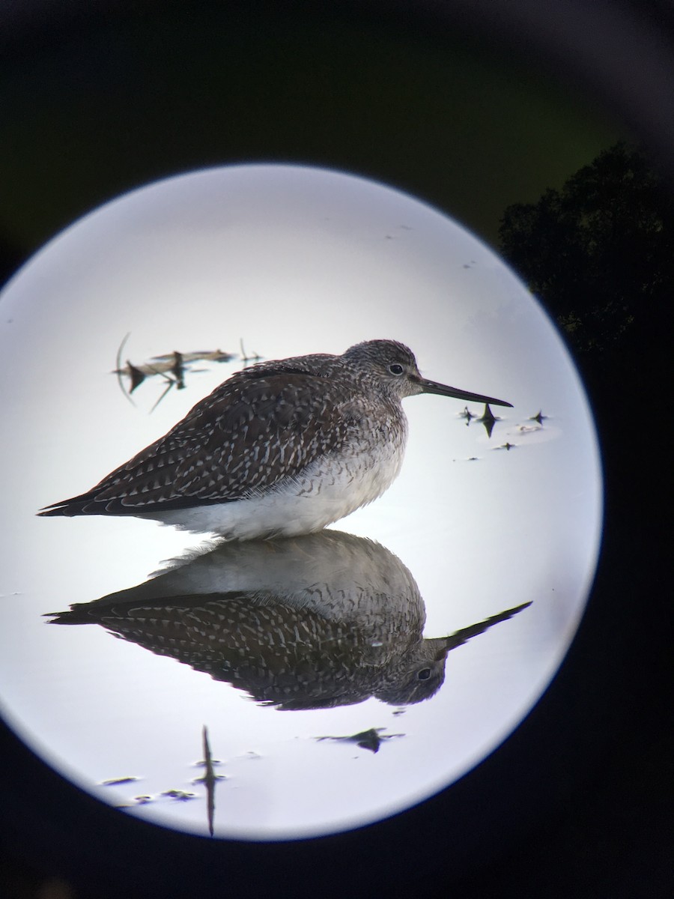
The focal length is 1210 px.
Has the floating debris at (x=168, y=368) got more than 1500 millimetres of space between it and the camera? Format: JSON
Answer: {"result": false}
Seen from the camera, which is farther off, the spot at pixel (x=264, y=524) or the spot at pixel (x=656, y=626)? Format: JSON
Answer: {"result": "spot at pixel (x=264, y=524)"}
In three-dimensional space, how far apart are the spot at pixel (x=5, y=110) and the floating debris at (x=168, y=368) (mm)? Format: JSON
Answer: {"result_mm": 203}
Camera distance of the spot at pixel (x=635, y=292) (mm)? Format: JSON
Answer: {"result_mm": 617}
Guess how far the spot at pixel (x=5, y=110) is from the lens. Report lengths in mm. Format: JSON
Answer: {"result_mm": 592}
